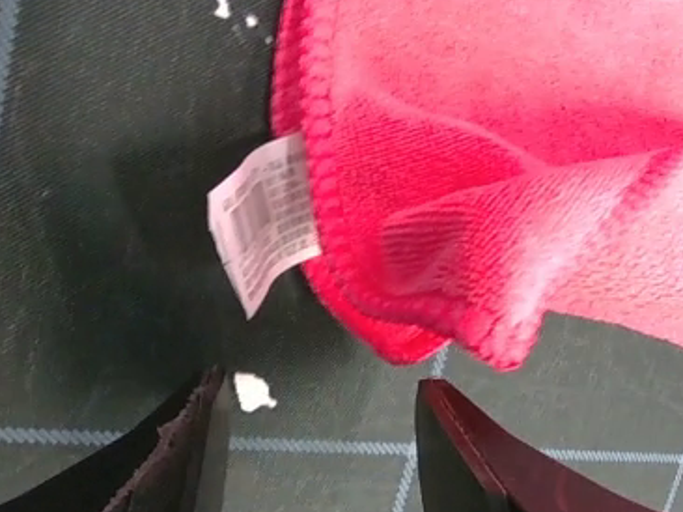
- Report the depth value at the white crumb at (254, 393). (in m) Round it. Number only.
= 0.16
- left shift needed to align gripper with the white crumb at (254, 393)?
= Yes
